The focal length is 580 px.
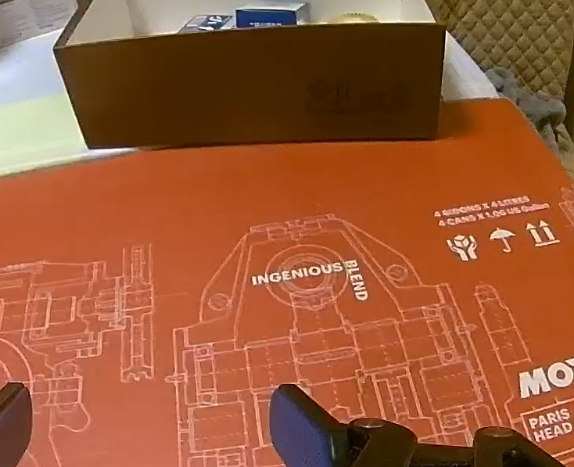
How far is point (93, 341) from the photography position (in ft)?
1.295

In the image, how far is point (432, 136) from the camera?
53.6 centimetres

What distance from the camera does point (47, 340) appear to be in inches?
15.55

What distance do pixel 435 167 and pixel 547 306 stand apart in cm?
16.7

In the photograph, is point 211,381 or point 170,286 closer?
point 211,381

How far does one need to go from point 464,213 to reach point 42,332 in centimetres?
34.6

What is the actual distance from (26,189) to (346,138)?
30.9 cm

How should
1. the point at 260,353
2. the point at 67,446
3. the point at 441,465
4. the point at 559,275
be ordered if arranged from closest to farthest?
the point at 441,465 → the point at 67,446 → the point at 260,353 → the point at 559,275

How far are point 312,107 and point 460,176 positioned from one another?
0.145m

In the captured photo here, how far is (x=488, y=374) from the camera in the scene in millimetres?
366

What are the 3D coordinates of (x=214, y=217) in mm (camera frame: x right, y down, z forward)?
(-59, -13, 481)

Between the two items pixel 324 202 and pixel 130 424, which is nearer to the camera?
pixel 130 424

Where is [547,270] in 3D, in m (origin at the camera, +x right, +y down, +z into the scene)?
(0.206, 0.026, 0.424)

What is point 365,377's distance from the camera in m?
0.370

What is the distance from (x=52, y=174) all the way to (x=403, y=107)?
340mm

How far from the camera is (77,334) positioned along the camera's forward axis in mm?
400

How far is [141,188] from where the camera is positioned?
1.685 feet

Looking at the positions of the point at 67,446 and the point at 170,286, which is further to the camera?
the point at 170,286

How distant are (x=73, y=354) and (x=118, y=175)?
20.0 centimetres

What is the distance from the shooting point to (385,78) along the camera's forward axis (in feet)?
1.613

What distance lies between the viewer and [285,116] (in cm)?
52.4

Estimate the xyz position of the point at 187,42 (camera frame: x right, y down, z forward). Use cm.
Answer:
(-7.9, -16.0, 46.8)

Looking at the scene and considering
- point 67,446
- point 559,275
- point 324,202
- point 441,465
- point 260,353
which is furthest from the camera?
point 324,202
